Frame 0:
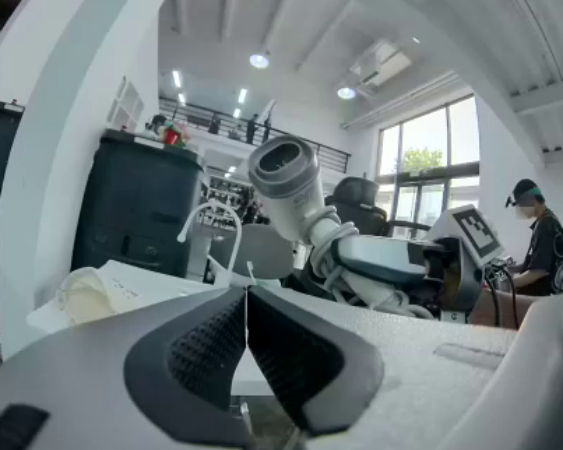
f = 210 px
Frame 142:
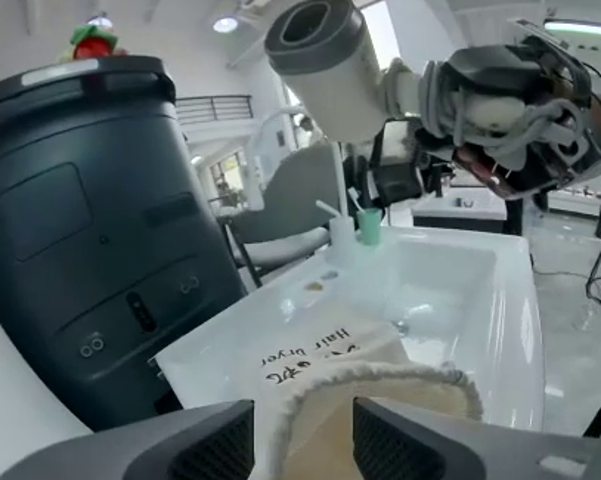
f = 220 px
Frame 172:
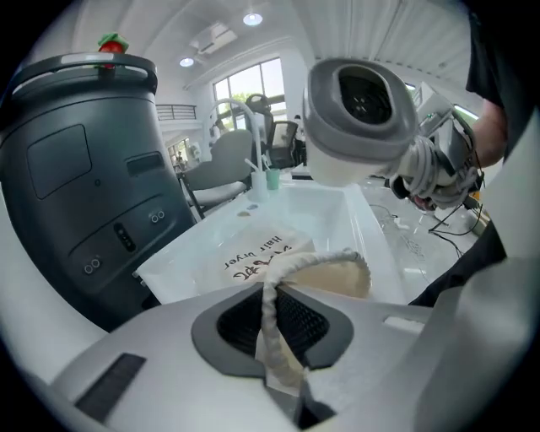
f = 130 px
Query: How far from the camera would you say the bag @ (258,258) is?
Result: 0.18 meters.
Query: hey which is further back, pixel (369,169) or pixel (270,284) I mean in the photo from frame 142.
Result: Pixel (369,169).
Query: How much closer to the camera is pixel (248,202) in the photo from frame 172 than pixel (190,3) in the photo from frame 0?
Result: 2.62 meters.
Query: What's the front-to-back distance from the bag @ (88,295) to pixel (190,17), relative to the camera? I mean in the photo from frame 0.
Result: 3.14 meters.
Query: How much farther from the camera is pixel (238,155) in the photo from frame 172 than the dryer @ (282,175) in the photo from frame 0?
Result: 0.45 meters.
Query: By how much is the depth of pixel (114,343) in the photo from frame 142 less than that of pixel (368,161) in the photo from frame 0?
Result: 6.35 meters.
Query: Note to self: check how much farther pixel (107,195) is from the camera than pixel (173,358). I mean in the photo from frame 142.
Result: 0.05 meters.
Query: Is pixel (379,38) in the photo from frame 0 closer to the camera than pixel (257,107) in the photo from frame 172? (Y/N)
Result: N.
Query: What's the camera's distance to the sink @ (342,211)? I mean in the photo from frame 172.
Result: 0.44 meters.
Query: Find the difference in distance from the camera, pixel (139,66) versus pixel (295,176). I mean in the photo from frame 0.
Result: 1.68 meters.
